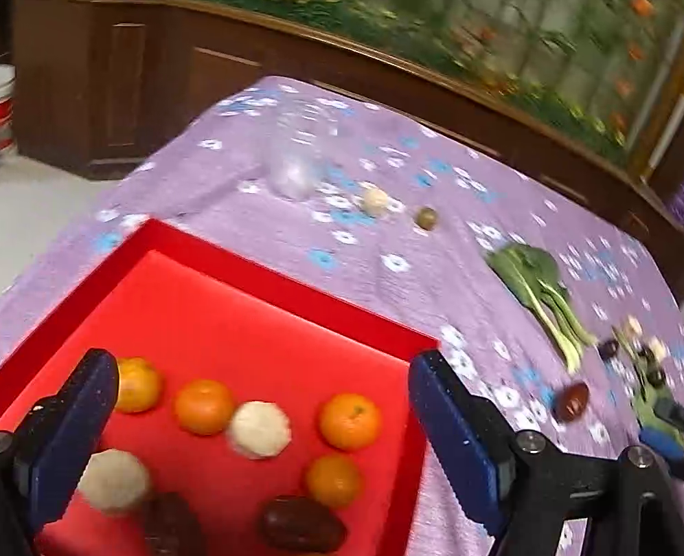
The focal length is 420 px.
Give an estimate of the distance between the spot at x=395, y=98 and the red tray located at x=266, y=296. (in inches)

44.6 inches.

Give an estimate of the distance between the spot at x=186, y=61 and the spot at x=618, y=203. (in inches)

66.0 inches.

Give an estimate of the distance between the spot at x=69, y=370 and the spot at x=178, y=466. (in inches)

3.5 inches.

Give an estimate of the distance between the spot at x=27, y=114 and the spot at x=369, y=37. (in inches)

52.2 inches.

